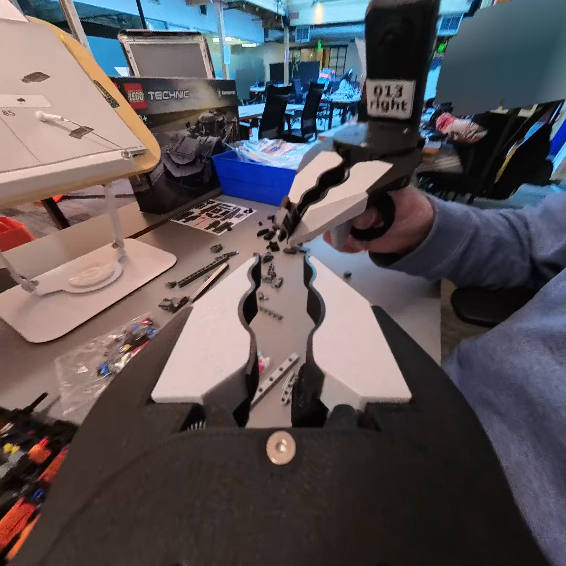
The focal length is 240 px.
Seen from the camera, the bench at column 382, row 294 lies at a depth of 38.0 cm.
The picture puts the spot at pixel column 445, row 292 at a depth of 150.5 cm.
The camera's distance to the spot at pixel column 345, row 338 comes out to 8.0 cm.
A string stretched from the bench at column 382, row 294 to the spot at pixel column 345, row 338 would measure 33.1 cm.
Relative to the camera, the spot at pixel column 345, row 325 sits at a depth of 8.4 cm.
